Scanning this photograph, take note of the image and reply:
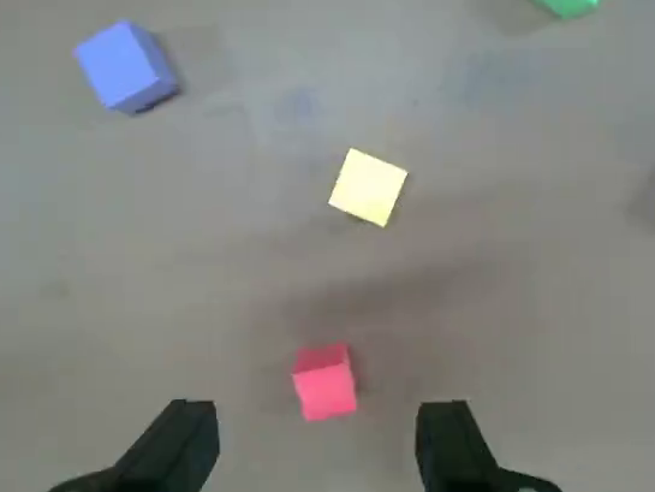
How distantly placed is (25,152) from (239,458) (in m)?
0.446

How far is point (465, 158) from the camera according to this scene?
0.513m

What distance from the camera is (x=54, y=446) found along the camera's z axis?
60.8 cm

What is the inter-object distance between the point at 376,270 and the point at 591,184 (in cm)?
26.3

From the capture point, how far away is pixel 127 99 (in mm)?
464

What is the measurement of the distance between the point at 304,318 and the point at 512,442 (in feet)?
1.045

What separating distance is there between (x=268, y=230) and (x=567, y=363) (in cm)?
40.3

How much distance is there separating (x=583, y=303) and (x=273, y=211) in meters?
0.385

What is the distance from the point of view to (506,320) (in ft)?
1.803

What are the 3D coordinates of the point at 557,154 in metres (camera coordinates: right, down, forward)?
(0.256, -0.102, 0.509)

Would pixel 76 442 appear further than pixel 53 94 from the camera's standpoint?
Yes

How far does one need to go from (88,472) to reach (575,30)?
2.602 feet

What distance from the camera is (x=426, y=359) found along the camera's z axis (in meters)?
0.564

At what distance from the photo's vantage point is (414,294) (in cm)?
54.7

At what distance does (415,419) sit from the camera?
1.907 feet

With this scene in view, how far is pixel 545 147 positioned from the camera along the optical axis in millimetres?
508

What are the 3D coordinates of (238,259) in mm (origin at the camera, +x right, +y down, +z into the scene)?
(-103, 16, 546)

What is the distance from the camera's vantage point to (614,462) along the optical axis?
58.5 centimetres

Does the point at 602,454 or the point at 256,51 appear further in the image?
the point at 602,454

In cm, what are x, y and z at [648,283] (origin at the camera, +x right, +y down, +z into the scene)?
(38.4, 4.4, 53.4)

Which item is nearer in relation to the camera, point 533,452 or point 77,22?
point 77,22
